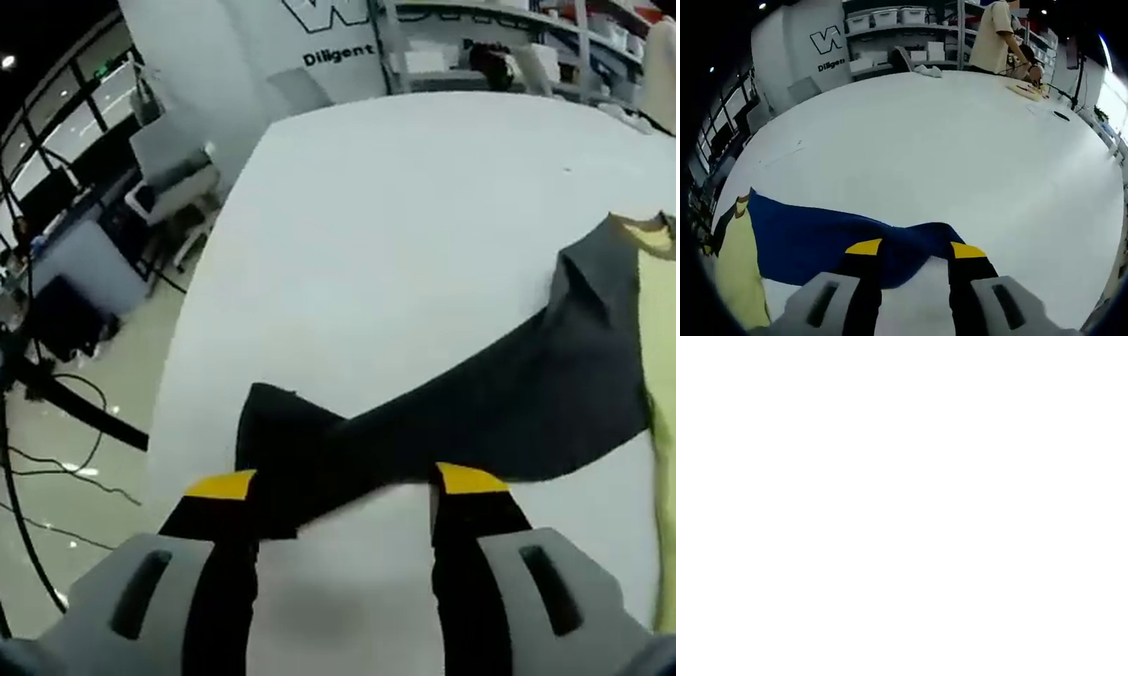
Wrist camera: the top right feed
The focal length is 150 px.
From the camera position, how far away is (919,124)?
11.26 inches

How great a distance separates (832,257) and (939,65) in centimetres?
226.6

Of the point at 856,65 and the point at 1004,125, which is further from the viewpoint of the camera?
the point at 856,65

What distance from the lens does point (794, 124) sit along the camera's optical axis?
399mm

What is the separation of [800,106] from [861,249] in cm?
86.6

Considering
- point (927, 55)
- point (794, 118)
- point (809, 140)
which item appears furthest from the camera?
point (927, 55)

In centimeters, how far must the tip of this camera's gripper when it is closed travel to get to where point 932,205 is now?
4.7

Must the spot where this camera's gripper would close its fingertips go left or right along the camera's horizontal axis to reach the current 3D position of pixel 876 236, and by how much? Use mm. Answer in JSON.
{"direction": "left", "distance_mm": 46}

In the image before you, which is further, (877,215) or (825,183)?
(825,183)

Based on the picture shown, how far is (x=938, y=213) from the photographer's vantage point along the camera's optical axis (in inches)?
6.33

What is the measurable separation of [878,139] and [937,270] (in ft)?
0.75

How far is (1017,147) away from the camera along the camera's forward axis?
0.23 metres

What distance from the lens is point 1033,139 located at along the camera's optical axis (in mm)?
249

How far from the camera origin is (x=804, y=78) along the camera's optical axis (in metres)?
1.20

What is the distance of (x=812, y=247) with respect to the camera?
0.415 ft

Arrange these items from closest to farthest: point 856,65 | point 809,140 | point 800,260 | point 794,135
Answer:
point 800,260 < point 809,140 < point 794,135 < point 856,65

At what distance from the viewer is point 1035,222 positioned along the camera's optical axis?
0.14m

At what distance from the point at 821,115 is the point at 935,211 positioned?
1.558 feet

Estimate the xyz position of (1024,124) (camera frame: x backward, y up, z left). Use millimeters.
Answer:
(-291, 135, -292)

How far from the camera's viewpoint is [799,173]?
22.1 cm

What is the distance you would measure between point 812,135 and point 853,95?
0.910 ft

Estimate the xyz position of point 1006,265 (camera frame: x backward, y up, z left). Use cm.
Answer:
(-11.1, -9.5, -9.9)

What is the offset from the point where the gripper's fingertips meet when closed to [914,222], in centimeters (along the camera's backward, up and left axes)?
(-2.8, 0.4, 0.9)

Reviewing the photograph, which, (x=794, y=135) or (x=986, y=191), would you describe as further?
(x=794, y=135)

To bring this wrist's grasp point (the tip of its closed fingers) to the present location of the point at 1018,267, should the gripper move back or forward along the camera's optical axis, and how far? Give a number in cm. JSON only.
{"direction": "back", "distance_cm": 2.2}

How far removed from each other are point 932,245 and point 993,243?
0.237 feet

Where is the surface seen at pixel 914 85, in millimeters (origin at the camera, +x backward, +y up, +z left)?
(-498, 353, -4)
